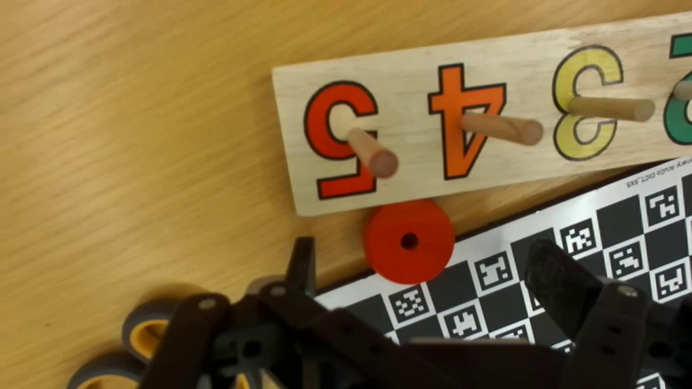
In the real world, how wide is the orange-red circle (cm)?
About 3.6 centimetres

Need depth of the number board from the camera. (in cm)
About 14.1 centimetres

